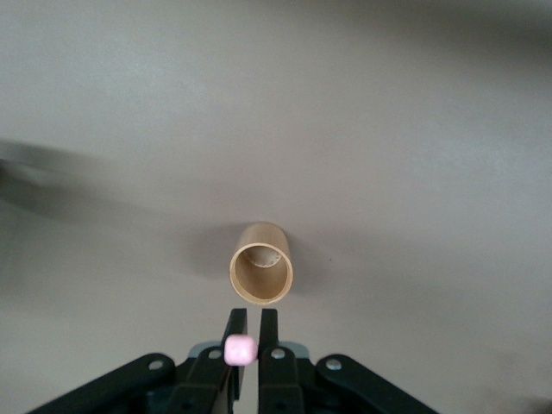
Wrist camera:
Can I get the width of the pink chopstick? Answer: 12 millimeters
